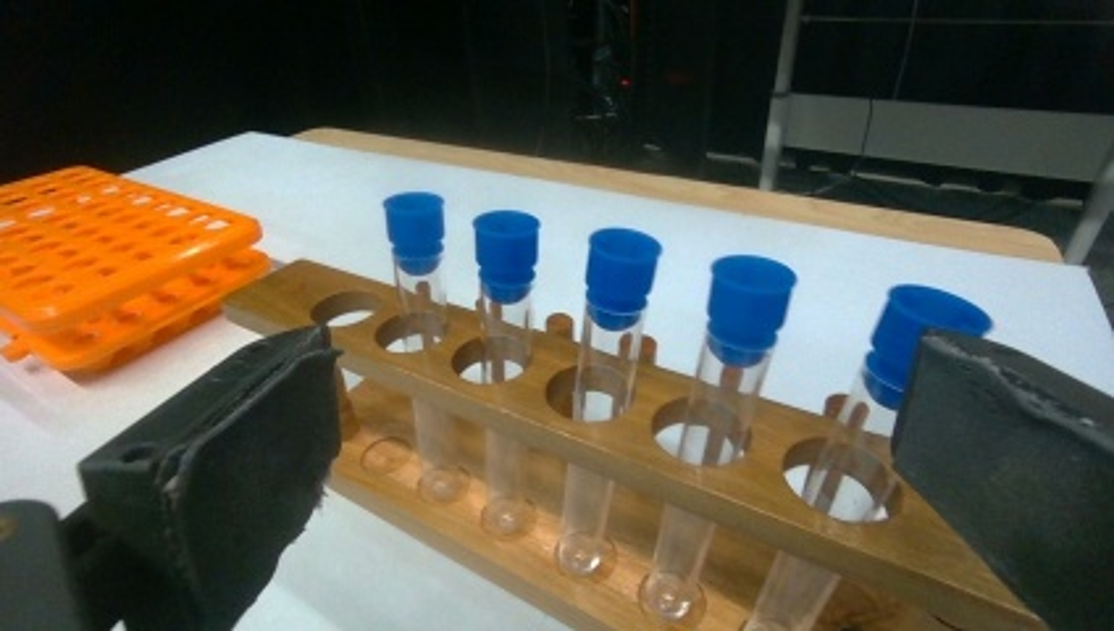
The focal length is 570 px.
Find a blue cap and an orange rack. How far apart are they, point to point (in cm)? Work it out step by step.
Blue cap: pixel (505, 227), depth ≈ 14.3 cm
Orange rack: pixel (124, 256), depth ≈ 31.9 cm
Difference across the image ≈ 23.0 cm
Depth difference = 31.9 - 14.3 = 17.6 cm
Total distance = sqrt(difference across the image^2 + depth difference^2) = sqrt(23.0^2 + 17.6^2) = 29.0 cm
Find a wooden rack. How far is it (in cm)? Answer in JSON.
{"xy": [918, 584], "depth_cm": 10.2}
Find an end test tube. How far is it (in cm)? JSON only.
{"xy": [623, 253], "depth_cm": 12.9}
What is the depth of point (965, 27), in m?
1.53
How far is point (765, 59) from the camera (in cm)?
201.5
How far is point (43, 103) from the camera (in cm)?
99.5
